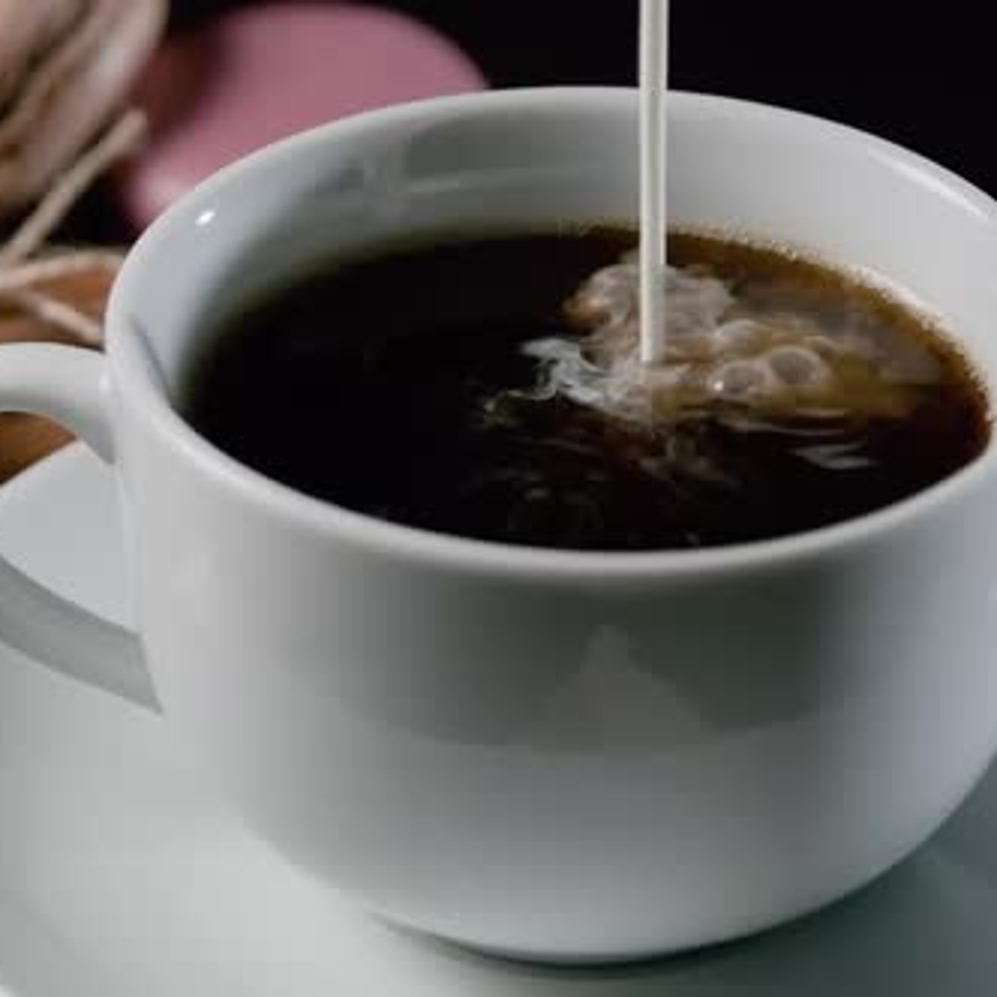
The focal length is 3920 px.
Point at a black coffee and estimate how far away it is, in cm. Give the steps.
Location: (569, 463)
Opposite edges: (190, 379), (983, 415)
Size in pixels = √((983 - 190)² + (415 - 379)²) = 794 px
Physical size ≈ 7.5 cm
Distance = focal length · physical size / size in pixels = 3920 · 7.5 / 794 = 37.0 cm
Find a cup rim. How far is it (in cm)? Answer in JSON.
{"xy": [584, 566], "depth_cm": 32.8}
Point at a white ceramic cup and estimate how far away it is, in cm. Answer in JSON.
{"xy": [521, 650], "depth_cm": 33.3}
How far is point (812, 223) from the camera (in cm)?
39.0
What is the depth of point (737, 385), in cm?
37.4
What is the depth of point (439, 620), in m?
0.333
